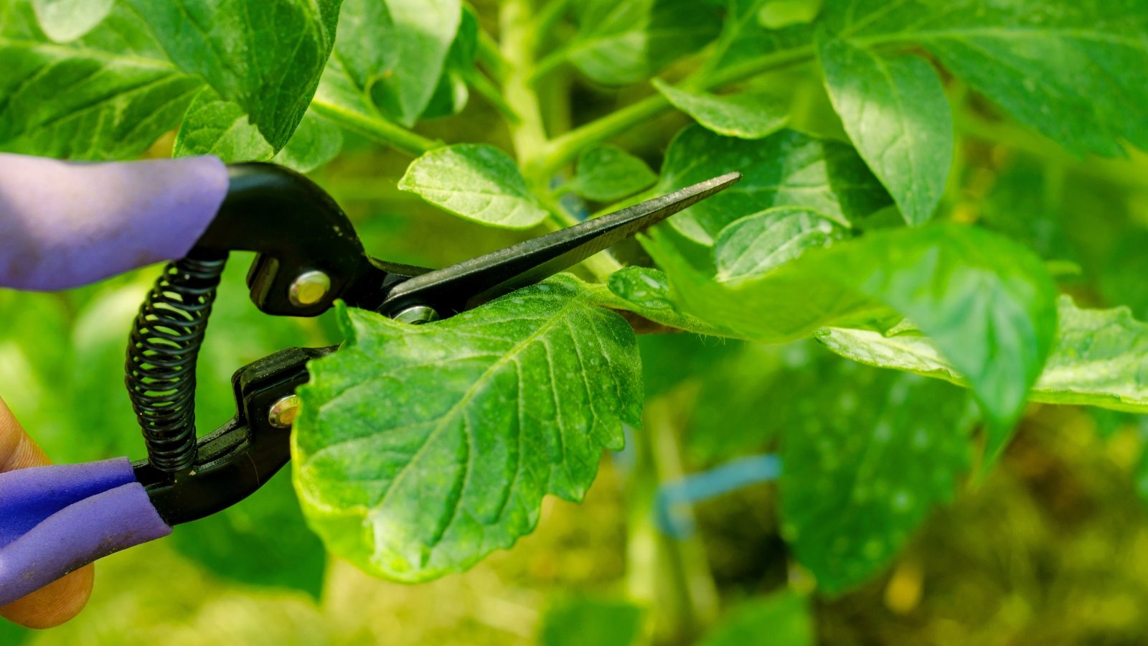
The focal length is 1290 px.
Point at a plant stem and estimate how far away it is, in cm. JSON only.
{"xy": [660, 105], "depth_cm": 20.8}
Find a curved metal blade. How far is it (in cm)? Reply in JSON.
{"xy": [539, 255], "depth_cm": 16.8}
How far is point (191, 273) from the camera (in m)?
0.15
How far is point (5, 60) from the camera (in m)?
0.19
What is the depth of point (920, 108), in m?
0.19
